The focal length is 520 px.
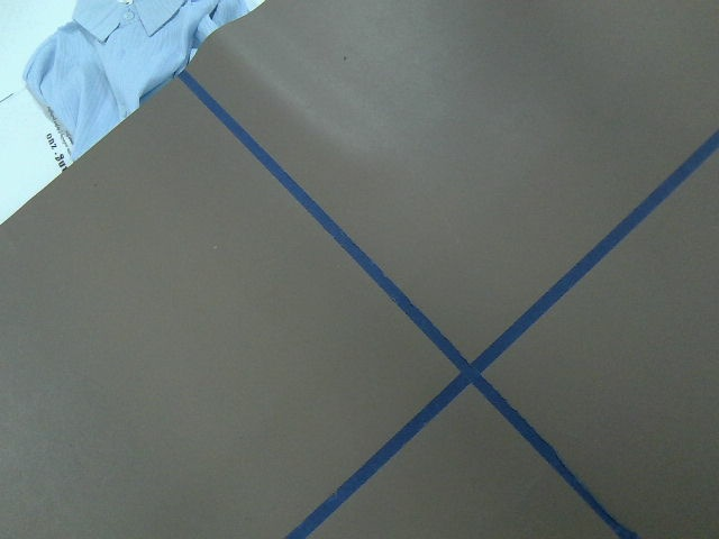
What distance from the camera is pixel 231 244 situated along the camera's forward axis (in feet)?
1.460

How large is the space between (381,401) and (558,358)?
13.4 centimetres

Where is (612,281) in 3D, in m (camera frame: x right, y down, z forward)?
(0.188, 0.006, 0.388)

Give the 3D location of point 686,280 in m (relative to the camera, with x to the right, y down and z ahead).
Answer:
(0.238, 0.006, 0.380)

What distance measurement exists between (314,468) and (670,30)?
45.5 cm

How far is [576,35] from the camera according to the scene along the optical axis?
44.4cm

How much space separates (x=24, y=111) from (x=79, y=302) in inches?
11.99

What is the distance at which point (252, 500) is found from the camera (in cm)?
39.0

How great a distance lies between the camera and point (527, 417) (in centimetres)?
37.3

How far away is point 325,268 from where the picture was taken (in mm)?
426

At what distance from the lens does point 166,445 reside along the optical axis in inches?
16.18

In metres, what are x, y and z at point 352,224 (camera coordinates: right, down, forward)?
(-0.006, -0.040, 0.433)

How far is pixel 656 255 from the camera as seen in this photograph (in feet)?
1.272

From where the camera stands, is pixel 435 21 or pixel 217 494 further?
pixel 435 21

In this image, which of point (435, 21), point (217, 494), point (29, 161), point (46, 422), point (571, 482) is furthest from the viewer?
point (29, 161)

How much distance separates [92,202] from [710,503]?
1.765 ft

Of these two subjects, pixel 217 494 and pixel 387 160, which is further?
pixel 387 160

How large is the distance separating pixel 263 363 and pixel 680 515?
12.21 inches

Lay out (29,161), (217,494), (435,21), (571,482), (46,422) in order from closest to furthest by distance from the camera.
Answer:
(571,482), (217,494), (46,422), (435,21), (29,161)

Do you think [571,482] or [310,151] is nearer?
[571,482]

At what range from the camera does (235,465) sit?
1.308ft

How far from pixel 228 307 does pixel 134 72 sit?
1.007 feet

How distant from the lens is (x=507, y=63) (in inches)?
17.63
